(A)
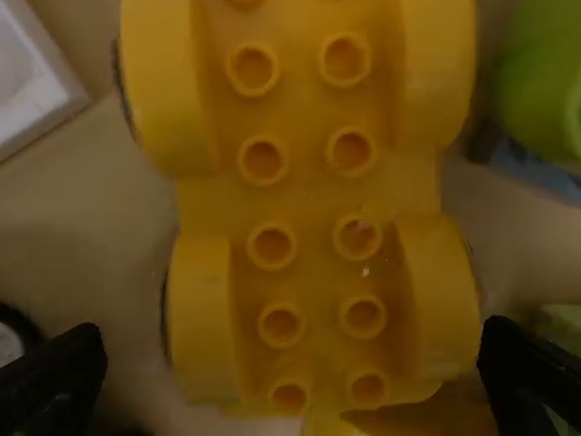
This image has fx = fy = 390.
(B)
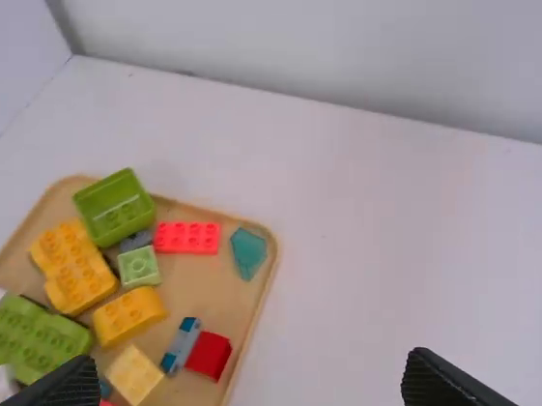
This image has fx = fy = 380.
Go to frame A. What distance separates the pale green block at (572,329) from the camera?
89 mm
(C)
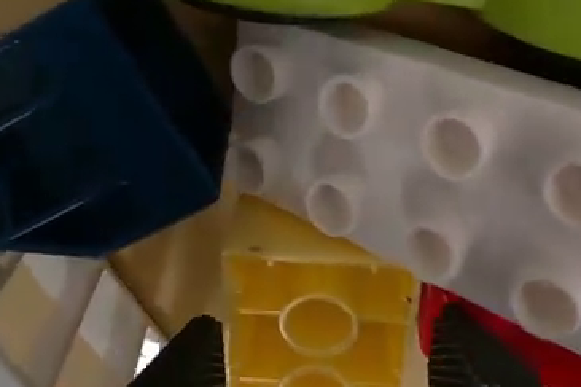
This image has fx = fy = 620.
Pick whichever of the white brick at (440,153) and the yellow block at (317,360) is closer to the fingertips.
The yellow block
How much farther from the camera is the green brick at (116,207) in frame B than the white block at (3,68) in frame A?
306 mm
